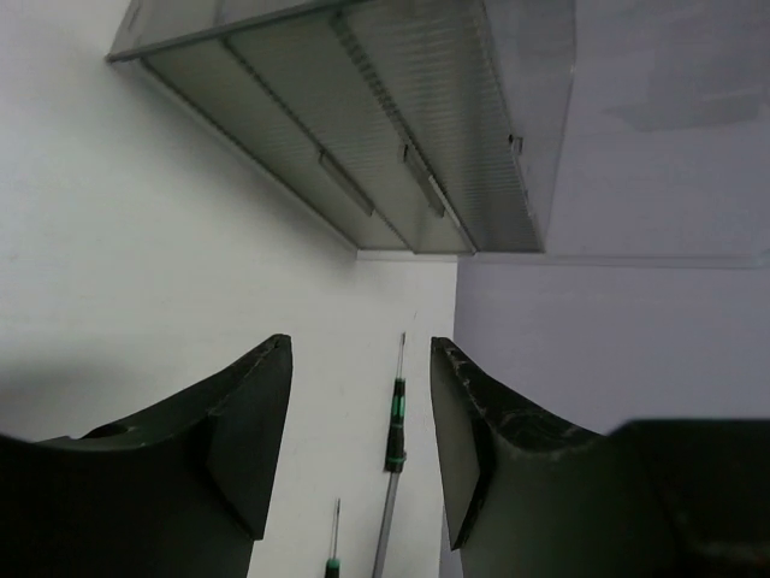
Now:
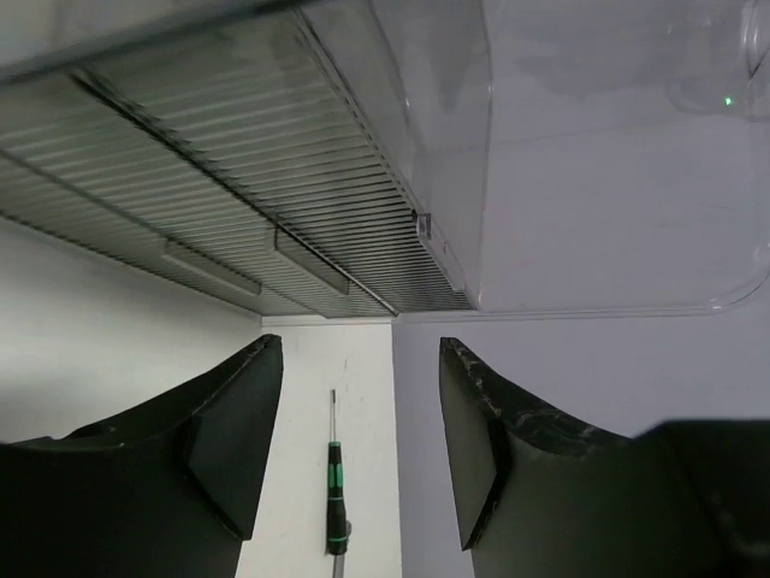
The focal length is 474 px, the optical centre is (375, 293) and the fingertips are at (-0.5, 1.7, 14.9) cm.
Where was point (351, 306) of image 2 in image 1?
[439, 240]
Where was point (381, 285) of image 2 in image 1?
[470, 218]
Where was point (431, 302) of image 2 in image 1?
[506, 241]
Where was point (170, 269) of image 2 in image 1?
[310, 185]
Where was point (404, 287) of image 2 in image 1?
[488, 222]
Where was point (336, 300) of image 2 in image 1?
[428, 232]
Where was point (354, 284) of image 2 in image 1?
[448, 215]
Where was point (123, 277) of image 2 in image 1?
[270, 193]
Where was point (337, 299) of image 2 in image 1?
[429, 230]
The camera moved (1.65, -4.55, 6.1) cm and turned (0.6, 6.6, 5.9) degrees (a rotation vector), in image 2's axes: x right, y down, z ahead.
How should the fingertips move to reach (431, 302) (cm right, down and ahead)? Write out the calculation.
Same point in image 1: (506, 241)
Lens distortion: small
Corrected for the turn = (506, 241) rotated by (-0.6, -6.6, -5.9) degrees = (443, 237)
Shift in y = 237 - 302 = -65 px
Pixels from centre = 237 - 293 = -56 px
Depth = (focal length * move down - pixels from centre * move ahead) / shift = (474 * (-4.55) - (-56) * 6.1) / (-65) = (-2156.7 - (-341.6)) / (-65) = -1815.1 / (-65) = 27.9 cm
Right of the camera = (x - centre x) * depth / focal length = (431 - 375) * 27.9 / 474 = 3.3 cm
Down from the camera = (y - centre y) * depth / focal length = (302 - 293) * 27.9 / 474 = 0.5 cm
Offset = (right, down, depth) - fingertips = (3.3, 0.5, 27.9) - (-0.5, 1.7, 14.9) = (3.8, -1.2, 13.0) cm
Between the fingers? no
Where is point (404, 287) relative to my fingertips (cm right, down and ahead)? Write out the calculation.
Same point in image 1: (488, 222)
Lens distortion: small
Corrected for the turn = (488, 222) rotated by (-0.6, -6.6, -5.9) degrees = (424, 220)
Shift in y = 220 - 287 = -67 px
Pixels from centre = 220 - 293 = -73 px
Depth = (focal length * move down - pixels from centre * move ahead) / shift = (474 * (-4.55) - (-73) * 6.1) / (-67) = (-2156.7 - (-445.3)) / (-67) = -1711.4 / (-67) = 25.5 cm
Right of the camera = (x - centre x) * depth / focal length = (404 - 375) * 25.5 / 474 = 1.6 cm
Down from the camera = (y - centre y) * depth / focal length = (287 - 293) * 25.5 / 474 = -0.3 cm
Offset = (right, down, depth) - fingertips = (1.6, -0.3, 25.5) - (-0.5, 1.7, 14.9) = (2.1, -2.0, 10.6) cm
Between the fingers? no
